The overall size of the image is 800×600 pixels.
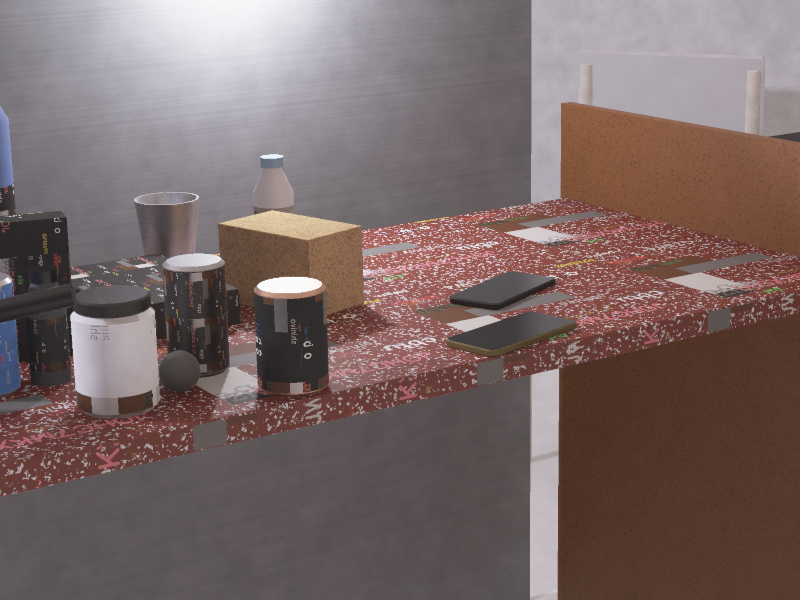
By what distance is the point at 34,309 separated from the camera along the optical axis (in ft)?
5.10

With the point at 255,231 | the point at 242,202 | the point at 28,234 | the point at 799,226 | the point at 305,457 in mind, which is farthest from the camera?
the point at 305,457

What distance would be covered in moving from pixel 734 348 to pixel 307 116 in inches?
28.11

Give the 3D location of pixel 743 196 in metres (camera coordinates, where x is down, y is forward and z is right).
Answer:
(-0.144, 2.287, 0.477)

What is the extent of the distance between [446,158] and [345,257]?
2.195 feet

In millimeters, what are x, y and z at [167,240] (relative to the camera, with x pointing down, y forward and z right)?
(-77, 2140, -302)

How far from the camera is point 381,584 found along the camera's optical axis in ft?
8.94

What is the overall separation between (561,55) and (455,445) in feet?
5.49

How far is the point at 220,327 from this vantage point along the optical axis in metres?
1.75

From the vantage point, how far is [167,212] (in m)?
2.13

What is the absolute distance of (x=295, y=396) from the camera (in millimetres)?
1682

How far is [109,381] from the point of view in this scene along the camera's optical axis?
1.61 m

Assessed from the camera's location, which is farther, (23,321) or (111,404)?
(23,321)

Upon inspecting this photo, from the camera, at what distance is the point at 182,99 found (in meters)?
2.34

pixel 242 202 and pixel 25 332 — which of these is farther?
pixel 242 202

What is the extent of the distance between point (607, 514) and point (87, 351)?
1266 mm

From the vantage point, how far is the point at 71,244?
2293mm
